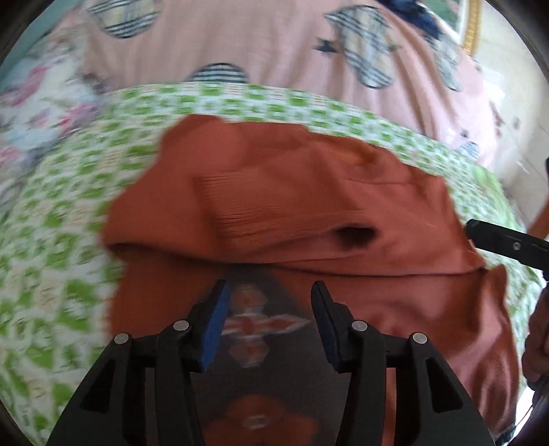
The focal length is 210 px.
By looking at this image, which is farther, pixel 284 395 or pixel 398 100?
pixel 398 100

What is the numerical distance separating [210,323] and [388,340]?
0.242 ft

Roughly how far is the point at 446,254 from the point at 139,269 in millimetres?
359

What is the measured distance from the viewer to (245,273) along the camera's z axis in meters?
0.151

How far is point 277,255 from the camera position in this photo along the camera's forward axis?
15.5 cm

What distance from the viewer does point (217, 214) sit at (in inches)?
6.02

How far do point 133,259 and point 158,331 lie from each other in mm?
61

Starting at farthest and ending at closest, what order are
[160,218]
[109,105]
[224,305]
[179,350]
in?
[109,105] > [160,218] > [224,305] > [179,350]

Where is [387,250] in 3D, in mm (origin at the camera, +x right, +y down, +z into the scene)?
(124, 21, 198)

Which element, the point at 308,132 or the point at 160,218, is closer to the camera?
the point at 160,218

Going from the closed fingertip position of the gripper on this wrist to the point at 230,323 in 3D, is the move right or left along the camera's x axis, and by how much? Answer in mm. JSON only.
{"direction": "left", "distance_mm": 26}

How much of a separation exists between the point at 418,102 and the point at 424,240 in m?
0.394

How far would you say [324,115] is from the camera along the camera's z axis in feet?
1.165

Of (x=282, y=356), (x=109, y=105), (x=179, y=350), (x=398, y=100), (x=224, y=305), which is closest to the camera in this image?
(x=179, y=350)

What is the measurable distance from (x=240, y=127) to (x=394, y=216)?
241mm

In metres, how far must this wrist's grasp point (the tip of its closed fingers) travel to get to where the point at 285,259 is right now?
0.033

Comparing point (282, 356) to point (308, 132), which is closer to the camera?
point (282, 356)

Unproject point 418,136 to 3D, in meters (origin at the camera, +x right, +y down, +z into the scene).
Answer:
(0.374, -0.238, 0.400)

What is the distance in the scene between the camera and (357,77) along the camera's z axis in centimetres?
32.5

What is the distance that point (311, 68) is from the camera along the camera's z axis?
321mm

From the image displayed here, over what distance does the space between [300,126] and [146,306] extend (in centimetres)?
30.6

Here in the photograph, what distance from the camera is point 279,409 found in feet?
0.319

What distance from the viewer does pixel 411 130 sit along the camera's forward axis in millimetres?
401

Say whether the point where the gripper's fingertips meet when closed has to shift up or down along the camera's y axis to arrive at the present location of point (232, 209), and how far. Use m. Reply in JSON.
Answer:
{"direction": "up", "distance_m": 0.051}

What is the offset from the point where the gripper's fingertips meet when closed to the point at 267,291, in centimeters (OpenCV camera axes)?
(-0.2, 0.8, 1.6)

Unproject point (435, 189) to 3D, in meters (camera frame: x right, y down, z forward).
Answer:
(0.303, -0.075, 0.296)

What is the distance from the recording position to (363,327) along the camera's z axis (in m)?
0.073
